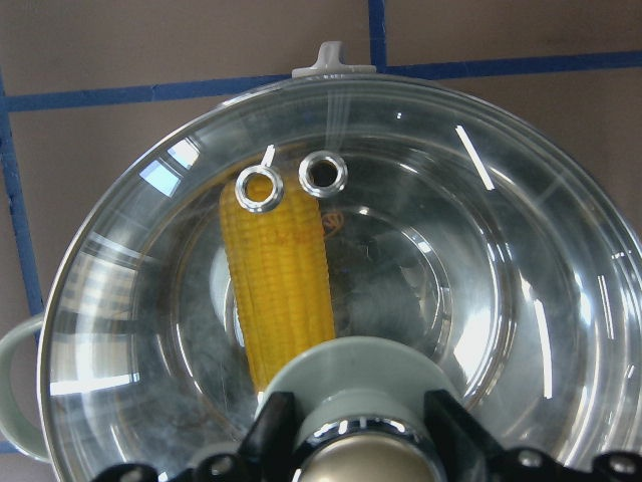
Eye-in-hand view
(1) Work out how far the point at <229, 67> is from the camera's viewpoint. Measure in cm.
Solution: About 28.8cm
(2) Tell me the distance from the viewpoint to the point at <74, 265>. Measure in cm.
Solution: About 16.4cm
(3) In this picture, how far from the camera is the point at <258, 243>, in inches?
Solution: About 8.3in
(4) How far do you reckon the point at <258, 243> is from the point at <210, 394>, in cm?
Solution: About 8.9cm
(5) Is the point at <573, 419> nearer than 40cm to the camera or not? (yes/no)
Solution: Yes
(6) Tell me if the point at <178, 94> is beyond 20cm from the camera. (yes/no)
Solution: Yes
